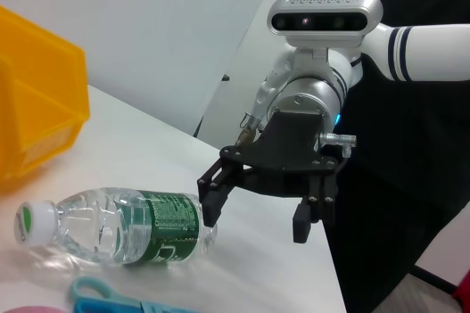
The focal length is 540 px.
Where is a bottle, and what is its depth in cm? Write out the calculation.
Location: (110, 226)
Edge pixels: (115, 188), (115, 263)
Size in the image = 263 - 188 = 75 px
Actual size ≈ 5.8 cm
Depth = focal length * actual size / size in the image = 540 * 5.8 / 75 = 41.8 cm
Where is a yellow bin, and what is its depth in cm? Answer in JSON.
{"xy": [7, 120], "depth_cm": 42.9}
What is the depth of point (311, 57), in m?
0.542
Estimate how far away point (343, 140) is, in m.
0.460
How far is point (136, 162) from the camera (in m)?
0.665
